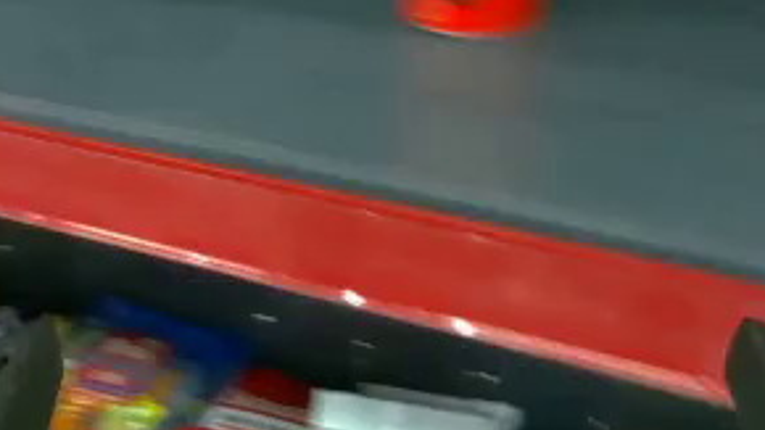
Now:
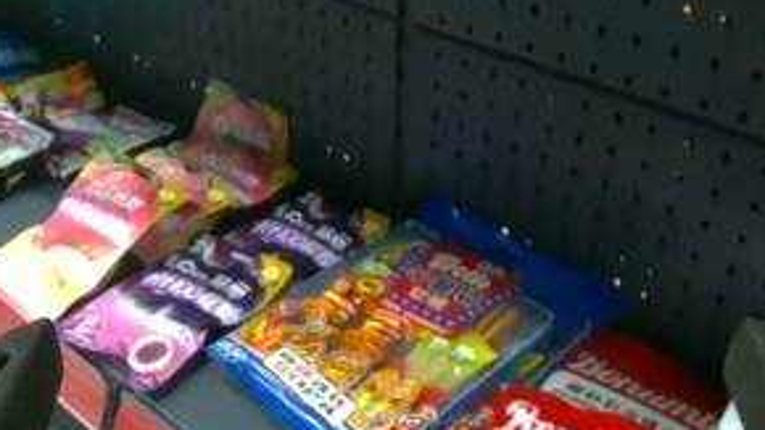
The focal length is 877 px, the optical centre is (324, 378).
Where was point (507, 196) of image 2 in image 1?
[153, 281]
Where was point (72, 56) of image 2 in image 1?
out of view
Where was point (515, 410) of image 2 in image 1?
out of view
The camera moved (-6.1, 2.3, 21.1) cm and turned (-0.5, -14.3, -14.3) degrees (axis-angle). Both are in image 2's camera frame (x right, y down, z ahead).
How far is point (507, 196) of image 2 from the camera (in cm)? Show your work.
In image 1: (153, 281)
Lens distortion: small
Without the rotation = (153, 281) rotated by (0.5, 14.3, 14.3) degrees = (402, 263)
Shift in x = 402 − 507 = -105 px
Pixels from centre = 402 − 324 = 78 px
Depth = (focal length × move right − pixels from centre × move ahead) ÷ shift = (877 × (-6.1) − 78 × 21.1) ÷ (-105) = (-5349.7 − 1645.8) ÷ (-105) = -6995.5 ÷ (-105) = 66.6 cm
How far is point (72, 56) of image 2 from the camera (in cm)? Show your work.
In image 1: out of view, so can't triangulate
Depth by eye ≈ 100.0 cm
